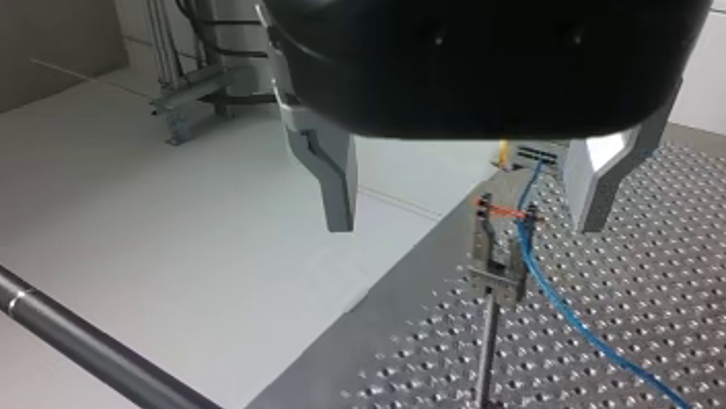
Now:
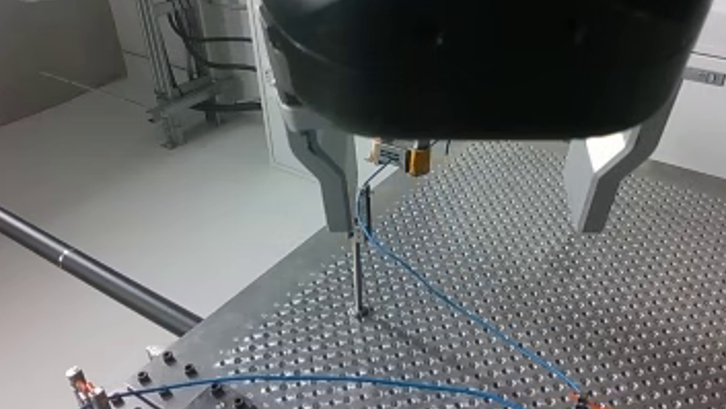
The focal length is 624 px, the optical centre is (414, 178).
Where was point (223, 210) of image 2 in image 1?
[234, 216]
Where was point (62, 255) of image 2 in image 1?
[15, 299]
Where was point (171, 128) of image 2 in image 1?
[177, 122]
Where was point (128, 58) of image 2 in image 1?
[130, 45]
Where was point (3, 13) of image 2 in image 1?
out of view
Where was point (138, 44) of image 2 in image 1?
[141, 29]
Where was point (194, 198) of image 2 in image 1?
[202, 201]
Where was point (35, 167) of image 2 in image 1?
[23, 164]
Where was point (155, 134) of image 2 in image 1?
[158, 129]
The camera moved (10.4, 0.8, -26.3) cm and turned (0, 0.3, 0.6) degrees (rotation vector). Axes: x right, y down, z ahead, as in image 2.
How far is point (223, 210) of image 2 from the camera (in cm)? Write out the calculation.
Match in image 1: (234, 216)
Lens distortion: small
Corrected for the turn = (234, 216) rotated by (0, -0.3, -0.6) degrees = (231, 218)
Parallax in x = 231 - 223 = 8 px, too small to triangulate
Depth ~ 203.0 cm
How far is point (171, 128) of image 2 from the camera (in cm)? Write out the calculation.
Match in image 1: (177, 122)
Lens distortion: small
Corrected for the turn = (177, 122) rotated by (0, -0.3, -0.6) degrees = (173, 124)
Parallax in y = 124 - 128 = -4 px, too small to triangulate
Depth ~ 233.7 cm
